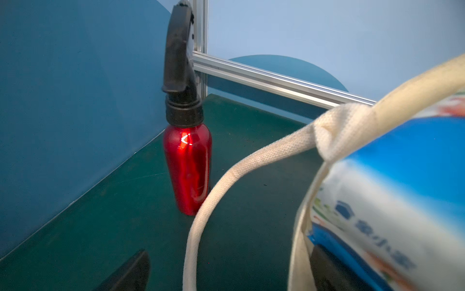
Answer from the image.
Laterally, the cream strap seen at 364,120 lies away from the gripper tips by 5.2 centimetres to the right.
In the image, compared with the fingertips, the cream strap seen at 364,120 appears higher.
